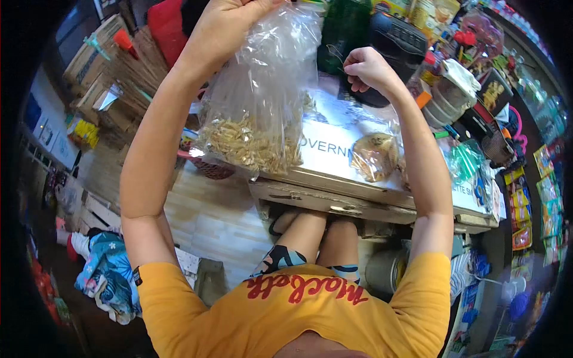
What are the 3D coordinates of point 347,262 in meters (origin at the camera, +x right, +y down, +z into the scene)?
(0.163, 0.271, 0.524)

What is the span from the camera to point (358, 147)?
0.336 m

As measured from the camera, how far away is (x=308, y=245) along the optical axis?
53.8 cm

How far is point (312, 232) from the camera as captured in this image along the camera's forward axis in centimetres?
54.6

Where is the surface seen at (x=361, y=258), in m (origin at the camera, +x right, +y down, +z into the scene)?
(0.406, 0.505, 1.021)

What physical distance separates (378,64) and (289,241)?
50.3cm

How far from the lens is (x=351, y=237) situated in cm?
54.8

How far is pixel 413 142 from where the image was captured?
23.5 cm

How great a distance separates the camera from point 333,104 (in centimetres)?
38.3

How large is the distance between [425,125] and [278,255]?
1.635ft

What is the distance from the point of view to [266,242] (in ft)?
3.264

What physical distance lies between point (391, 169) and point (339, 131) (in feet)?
0.425

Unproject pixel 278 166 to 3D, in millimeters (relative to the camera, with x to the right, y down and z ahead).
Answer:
(-24, -15, 235)

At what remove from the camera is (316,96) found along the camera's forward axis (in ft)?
1.272

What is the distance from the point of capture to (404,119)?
0.759 feet
